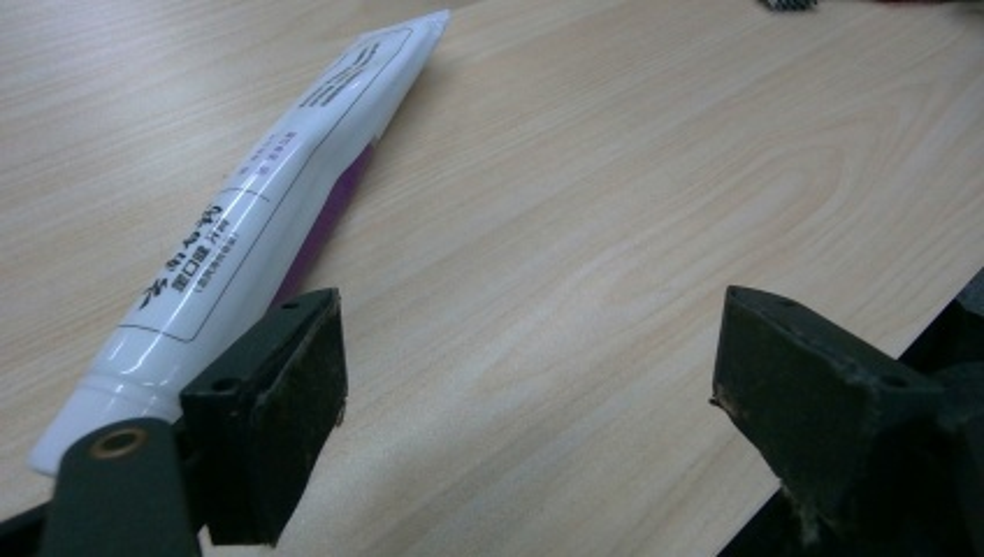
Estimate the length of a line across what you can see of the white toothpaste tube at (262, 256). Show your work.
Real span: about 3.1 cm
Opposite edges: (202, 212), (295, 281)
Span in pixels = sqrt((295 - 202)^2 + (281 - 212)^2) = 116 px
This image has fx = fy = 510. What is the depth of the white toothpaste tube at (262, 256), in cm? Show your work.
Depth = focal length * real span / span in pixels = 510 * 3.1 / 116 = 13.6 cm
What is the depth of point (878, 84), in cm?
23.0
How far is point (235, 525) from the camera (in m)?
0.064
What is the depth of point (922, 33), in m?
0.257
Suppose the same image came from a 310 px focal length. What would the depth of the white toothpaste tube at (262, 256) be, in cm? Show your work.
Depth = focal length * real span / span in pixels = 310 * 3.1 / 116 = 8.3 cm
